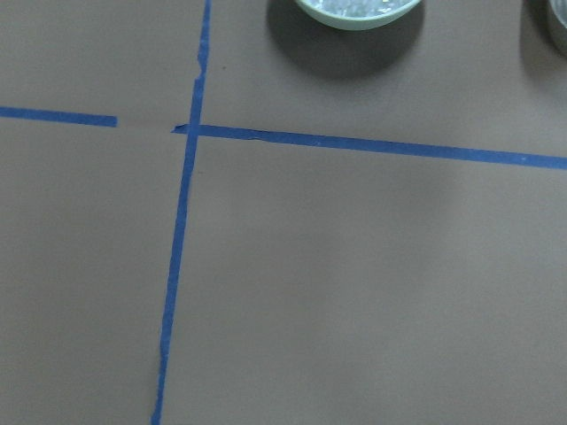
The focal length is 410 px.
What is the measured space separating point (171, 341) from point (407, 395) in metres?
0.21

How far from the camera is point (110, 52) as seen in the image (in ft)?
1.23

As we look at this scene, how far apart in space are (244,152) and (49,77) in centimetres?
19.8

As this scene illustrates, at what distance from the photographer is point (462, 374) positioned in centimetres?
33.8

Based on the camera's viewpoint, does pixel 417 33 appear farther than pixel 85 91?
No

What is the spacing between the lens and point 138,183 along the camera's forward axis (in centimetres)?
36.8

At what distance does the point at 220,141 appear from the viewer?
36.3 centimetres

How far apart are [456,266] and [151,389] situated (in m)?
0.28

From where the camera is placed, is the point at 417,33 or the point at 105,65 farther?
the point at 105,65

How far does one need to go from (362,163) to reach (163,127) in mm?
180

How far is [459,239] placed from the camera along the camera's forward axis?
341mm

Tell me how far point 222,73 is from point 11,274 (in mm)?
268

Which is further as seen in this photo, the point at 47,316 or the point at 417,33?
the point at 47,316

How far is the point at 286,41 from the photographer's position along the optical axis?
1.181 ft

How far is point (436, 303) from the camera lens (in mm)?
341

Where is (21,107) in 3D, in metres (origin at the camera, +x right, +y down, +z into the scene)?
(-0.245, -0.097, 0.381)

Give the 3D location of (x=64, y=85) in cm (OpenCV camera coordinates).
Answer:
(-20.3, -11.6, 37.8)

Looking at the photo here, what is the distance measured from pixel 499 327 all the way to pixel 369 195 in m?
0.15

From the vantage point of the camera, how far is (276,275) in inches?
13.96

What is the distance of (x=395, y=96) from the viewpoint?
350 millimetres

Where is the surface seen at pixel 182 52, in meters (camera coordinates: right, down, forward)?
(-0.092, -0.143, 0.368)
